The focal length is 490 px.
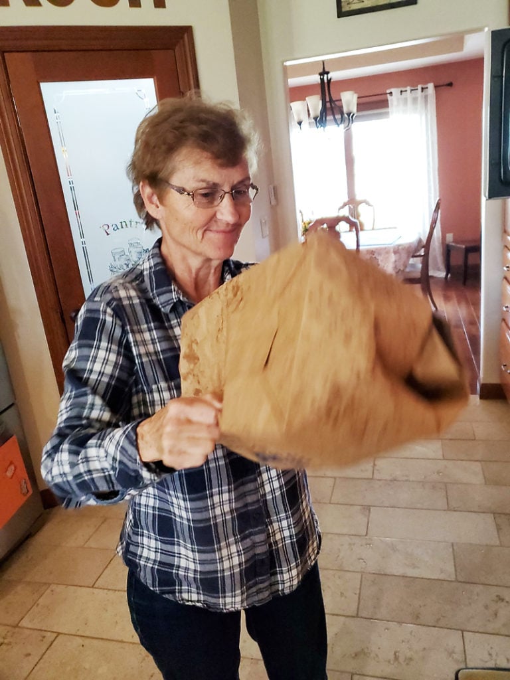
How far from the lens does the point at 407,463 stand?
7.91ft

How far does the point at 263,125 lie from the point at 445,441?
6.23 feet

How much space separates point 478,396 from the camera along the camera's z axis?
116 inches

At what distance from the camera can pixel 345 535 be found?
1970mm

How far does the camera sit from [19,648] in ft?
5.41

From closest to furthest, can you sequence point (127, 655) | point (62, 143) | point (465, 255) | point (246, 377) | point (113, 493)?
point (246, 377), point (113, 493), point (127, 655), point (62, 143), point (465, 255)

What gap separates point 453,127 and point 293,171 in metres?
4.03

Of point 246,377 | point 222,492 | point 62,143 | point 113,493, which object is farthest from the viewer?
point 62,143

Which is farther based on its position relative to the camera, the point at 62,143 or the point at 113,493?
the point at 62,143

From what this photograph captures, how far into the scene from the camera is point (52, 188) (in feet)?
6.78

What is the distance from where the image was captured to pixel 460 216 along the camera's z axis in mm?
6152

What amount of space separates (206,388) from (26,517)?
2063mm

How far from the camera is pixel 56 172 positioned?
6.76ft

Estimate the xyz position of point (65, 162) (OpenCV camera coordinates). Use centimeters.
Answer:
(-79, -74, 207)

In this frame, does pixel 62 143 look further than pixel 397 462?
No

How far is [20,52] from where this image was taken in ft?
6.31

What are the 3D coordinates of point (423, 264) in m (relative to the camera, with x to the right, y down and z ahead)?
(1.42, -0.63, 4.15)

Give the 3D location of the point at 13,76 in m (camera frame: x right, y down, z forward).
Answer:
(-0.94, -1.03, 1.92)

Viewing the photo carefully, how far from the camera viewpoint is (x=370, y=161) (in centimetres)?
627

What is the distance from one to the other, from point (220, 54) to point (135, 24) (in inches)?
14.4

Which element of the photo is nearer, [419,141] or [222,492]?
[222,492]

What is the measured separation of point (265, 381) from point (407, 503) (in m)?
1.94

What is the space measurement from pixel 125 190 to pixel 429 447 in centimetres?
192
